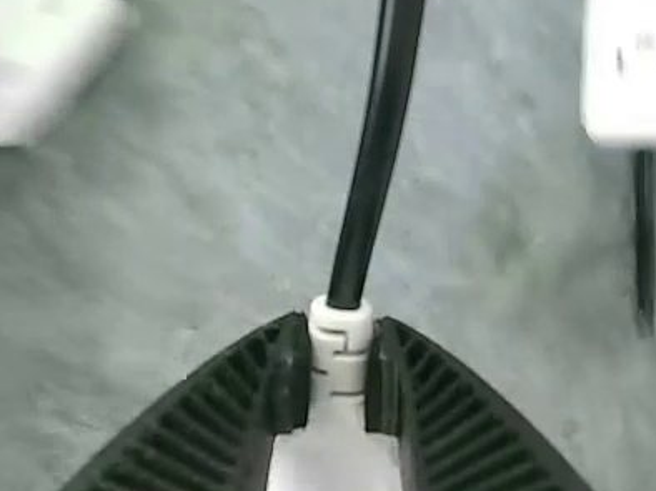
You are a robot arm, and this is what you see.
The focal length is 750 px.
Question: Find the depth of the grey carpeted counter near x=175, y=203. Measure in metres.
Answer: ~0.215 m.

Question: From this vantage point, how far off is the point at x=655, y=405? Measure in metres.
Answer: ~0.226 m.

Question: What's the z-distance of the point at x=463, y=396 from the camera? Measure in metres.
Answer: ~0.110 m.

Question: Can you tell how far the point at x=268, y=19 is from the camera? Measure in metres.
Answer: ~0.206 m.

